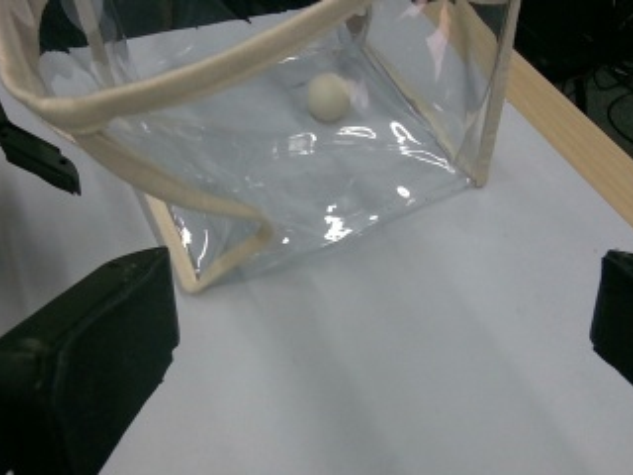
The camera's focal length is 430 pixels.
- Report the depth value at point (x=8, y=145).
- The camera is 8.6 inches from point (x=8, y=145).
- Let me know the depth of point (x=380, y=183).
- Approximately 13.5 inches.
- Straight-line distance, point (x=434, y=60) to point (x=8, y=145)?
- It comes to 14.6 inches.
